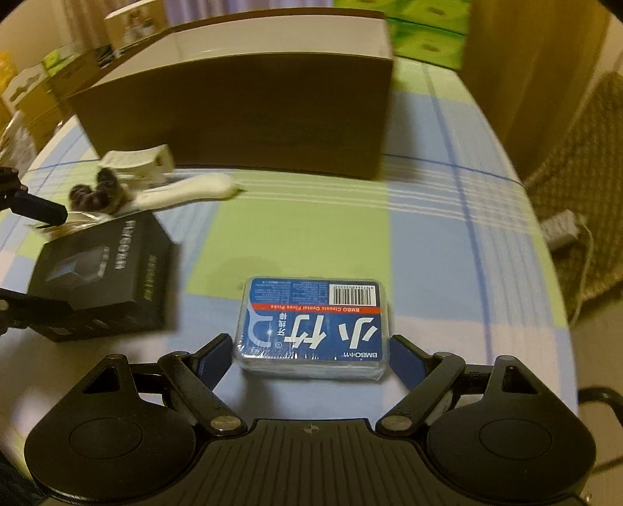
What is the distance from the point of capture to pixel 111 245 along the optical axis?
0.560 ft

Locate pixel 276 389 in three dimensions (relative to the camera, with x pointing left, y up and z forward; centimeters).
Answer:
(2.1, -7.3, 16.6)

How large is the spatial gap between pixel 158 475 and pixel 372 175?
25.7 centimetres

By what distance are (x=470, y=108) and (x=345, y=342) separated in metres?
0.404

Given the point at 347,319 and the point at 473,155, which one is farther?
the point at 473,155

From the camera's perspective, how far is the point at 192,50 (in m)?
0.346

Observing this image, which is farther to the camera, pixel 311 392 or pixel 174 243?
pixel 174 243

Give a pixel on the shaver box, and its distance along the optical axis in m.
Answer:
[101,268], 0.161 m

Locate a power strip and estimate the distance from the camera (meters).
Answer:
[561, 230], 0.462 meters

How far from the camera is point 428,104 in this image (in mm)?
333

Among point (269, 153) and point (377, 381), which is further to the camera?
point (269, 153)

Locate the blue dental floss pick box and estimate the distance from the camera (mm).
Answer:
(315, 323), 135 mm

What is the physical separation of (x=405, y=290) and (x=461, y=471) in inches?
6.52

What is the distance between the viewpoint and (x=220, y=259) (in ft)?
0.705

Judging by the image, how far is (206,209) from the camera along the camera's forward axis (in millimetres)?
241

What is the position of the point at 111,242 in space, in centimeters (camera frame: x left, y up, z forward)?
(14.1, 1.9, 17.1)

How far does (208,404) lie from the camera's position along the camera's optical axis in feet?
0.213

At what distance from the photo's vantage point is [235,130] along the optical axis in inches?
8.91

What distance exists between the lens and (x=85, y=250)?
0.555 feet
